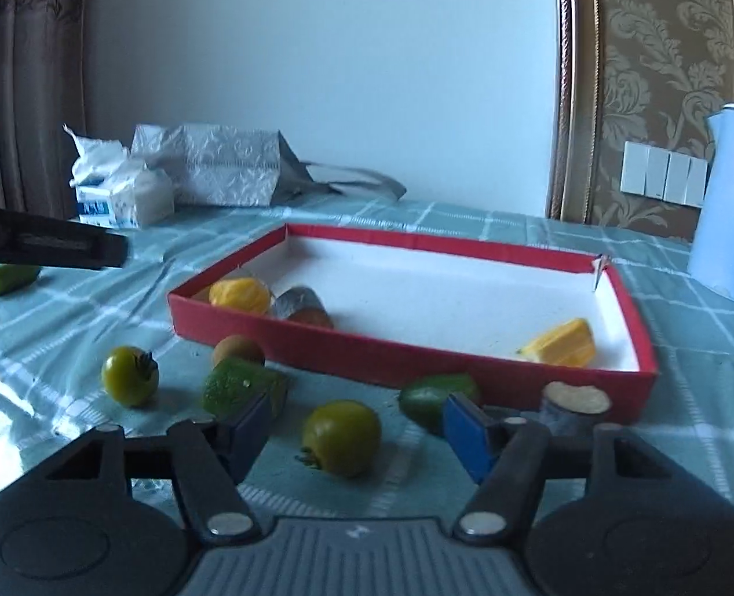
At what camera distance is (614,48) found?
55.8cm

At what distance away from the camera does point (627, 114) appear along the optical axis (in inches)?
23.50

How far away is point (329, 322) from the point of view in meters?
0.267

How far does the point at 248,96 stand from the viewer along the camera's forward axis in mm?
871

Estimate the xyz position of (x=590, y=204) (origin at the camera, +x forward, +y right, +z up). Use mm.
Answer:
(675, 392, 162)

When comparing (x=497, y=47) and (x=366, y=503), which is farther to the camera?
(x=497, y=47)

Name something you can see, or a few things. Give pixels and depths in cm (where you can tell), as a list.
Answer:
- white floor (421,307): 34.0 cm
- brown fruit (237,351): 23.6 cm
- cut grey chunk (576,404): 18.4 cm
- grey-skinned chunk (299,299): 27.2 cm
- green cucumber chunk (240,386)

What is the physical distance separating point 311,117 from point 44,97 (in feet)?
2.413

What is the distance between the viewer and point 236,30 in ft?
2.682

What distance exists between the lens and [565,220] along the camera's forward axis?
69.6 cm

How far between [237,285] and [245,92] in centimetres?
74.3

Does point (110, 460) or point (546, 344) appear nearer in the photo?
point (110, 460)

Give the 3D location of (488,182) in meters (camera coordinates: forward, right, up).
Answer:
(0.781, 0.232, 0.219)

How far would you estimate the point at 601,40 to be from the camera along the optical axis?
55.9 cm

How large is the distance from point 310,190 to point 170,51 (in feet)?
1.981

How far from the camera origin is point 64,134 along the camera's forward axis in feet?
3.086

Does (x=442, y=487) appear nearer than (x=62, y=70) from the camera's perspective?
Yes

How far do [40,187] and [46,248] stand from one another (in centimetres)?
105.7
